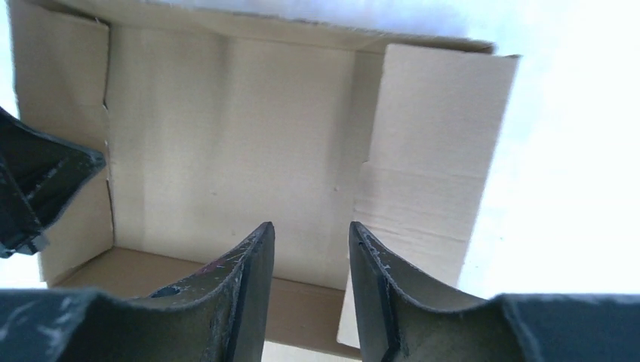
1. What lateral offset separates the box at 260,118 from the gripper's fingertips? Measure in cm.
left 3.9
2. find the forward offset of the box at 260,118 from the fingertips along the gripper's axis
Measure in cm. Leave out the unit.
10.8
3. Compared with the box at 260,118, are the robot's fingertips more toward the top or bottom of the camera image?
bottom
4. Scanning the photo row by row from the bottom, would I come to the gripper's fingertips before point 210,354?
no
